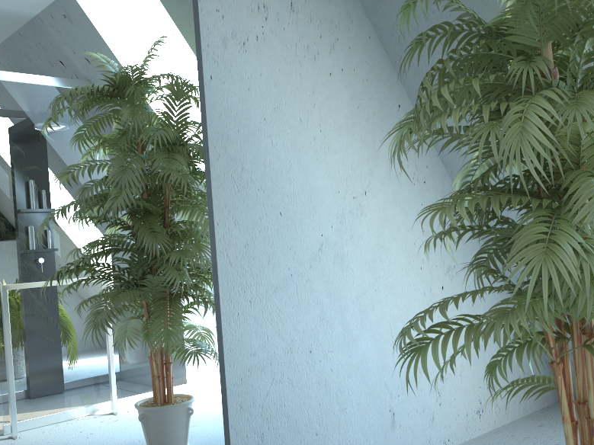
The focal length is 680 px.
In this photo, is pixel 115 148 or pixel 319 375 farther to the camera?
pixel 319 375

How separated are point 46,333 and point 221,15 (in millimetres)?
1187

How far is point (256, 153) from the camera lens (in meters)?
2.39

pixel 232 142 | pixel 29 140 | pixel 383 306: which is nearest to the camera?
pixel 29 140

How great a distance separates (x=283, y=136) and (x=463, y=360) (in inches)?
55.4

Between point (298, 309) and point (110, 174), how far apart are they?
836 millimetres

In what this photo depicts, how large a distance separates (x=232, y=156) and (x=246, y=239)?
29 centimetres

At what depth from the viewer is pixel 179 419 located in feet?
6.96

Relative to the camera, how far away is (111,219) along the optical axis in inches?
79.9

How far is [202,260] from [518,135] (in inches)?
48.0

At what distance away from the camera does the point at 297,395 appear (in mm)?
2423

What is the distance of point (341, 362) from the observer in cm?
258

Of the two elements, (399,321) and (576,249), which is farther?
(399,321)

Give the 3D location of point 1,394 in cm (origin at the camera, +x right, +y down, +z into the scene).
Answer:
(-77, 45, 179)

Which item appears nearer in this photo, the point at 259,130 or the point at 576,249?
the point at 576,249

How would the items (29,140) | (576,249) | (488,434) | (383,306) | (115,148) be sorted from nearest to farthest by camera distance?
(576,249) < (29,140) < (115,148) < (383,306) < (488,434)

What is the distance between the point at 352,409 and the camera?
2.60 meters

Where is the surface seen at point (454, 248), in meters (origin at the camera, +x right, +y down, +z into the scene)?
(0.73, 0.12, 3.11)

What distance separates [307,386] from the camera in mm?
2460

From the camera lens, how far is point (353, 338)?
2.63 meters

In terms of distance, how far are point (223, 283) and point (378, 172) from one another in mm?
902

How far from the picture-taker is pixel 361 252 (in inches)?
106

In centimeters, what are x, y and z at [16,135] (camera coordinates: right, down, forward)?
(-76, -24, 187)
